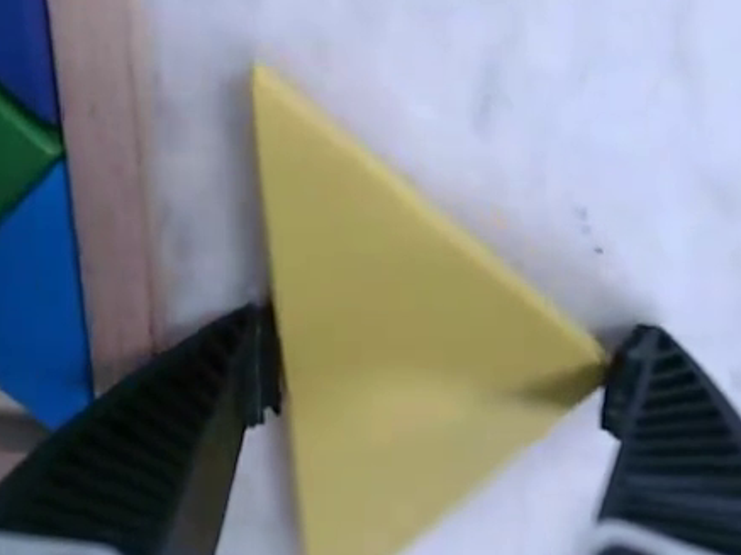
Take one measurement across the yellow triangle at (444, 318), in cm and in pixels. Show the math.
True span: about 3.9 cm
Opposite edges: (280, 339), (551, 306)
Apparent span = sqrt((551 - 280)^2 + (339 - 306)^2) = 273 px
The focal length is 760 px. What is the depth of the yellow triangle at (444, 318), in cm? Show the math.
Depth = focal length * true span / apparent span = 760 * 3.9 / 273 = 10.9 cm
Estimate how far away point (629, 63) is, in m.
0.10
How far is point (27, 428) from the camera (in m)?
0.12
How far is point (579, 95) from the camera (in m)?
0.10
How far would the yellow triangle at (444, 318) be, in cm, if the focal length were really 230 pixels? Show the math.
Depth = focal length * true span / apparent span = 230 * 3.9 / 273 = 3.3 cm
